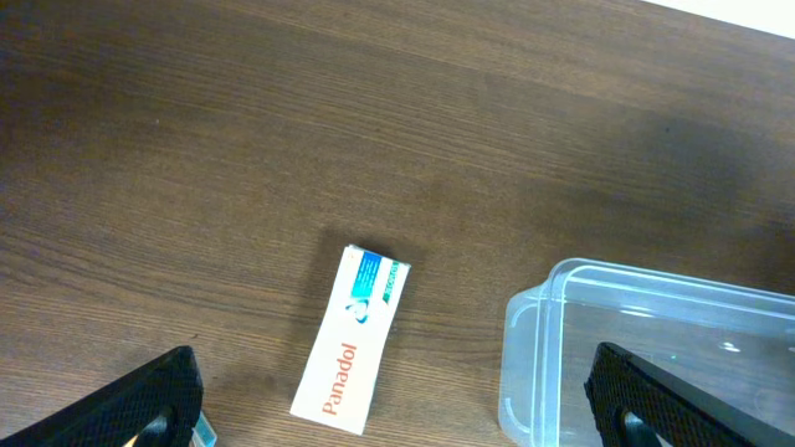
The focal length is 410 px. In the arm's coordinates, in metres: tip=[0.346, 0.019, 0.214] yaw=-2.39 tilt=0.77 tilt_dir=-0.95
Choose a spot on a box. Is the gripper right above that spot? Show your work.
Box: at (352, 340)
Going straight down, the gripper lands at: (360, 356)
Gap right in the picture ≈ -0.006 m
Gap up in the picture ≈ 0.011 m
Picture right, in the arm's axes = (cos(yaw), sin(yaw)) = (cos(-2.39), sin(-2.39)) = (-0.731, -0.683)
Picture up, in the arm's axes = (-sin(yaw), cos(yaw)) = (0.683, -0.731)
Move = gap right × picture right + gap up × picture up = -0.006 × (-0.731, -0.683) + 0.011 × (0.683, -0.731) = (0.012, -0.004) m
New position = tip + move = (0.346, 0.019) + (0.012, -0.004) = (0.358, 0.015) m
Length of the move = √(0.012² + (-0.004)²) = 0.013 m
Lined up (within 0.02 m)? 0.013 < 0.02, so yes
